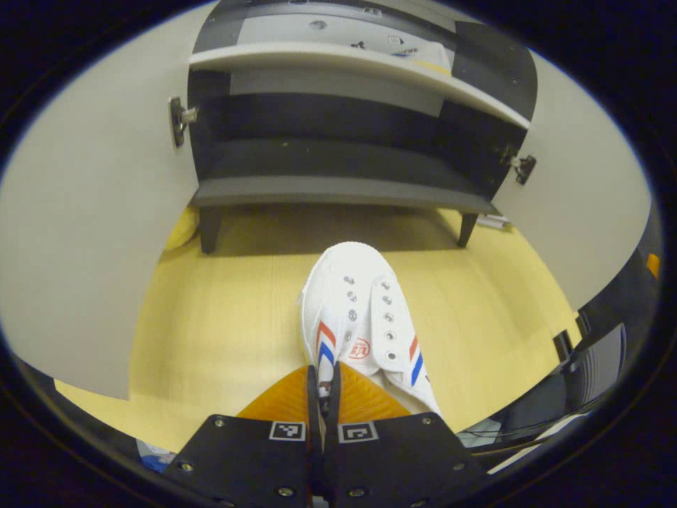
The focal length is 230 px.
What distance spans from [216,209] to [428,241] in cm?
34.8

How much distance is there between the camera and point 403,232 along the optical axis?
0.395 meters

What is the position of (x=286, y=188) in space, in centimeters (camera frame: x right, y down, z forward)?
(-5.7, -8.4, 23.6)

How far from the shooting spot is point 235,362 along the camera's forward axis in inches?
7.89

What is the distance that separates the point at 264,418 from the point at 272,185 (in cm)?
24.3

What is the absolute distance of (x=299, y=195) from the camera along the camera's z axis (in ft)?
0.759

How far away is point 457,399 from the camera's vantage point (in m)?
0.197

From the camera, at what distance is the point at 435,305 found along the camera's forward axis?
0.970 ft

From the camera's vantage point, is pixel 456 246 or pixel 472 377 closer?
pixel 472 377

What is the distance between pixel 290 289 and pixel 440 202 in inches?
9.16

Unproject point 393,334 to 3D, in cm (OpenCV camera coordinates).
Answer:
(4.0, 6.5, 14.9)

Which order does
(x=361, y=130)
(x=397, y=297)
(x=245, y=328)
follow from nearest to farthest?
(x=397, y=297) < (x=245, y=328) < (x=361, y=130)

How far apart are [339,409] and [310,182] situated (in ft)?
0.811

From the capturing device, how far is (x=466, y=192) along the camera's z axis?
1.008 feet

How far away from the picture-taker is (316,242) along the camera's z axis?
0.342 meters

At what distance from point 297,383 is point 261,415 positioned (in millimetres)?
32

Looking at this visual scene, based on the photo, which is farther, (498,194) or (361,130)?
(361,130)

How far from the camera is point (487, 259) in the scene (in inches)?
15.29

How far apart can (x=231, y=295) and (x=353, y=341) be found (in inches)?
7.23

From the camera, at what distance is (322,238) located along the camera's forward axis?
0.349 metres

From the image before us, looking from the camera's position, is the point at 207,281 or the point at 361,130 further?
the point at 361,130

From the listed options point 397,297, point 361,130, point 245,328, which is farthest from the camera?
point 361,130

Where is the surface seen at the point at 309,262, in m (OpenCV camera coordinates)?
(-0.041, 0.013, 0.314)
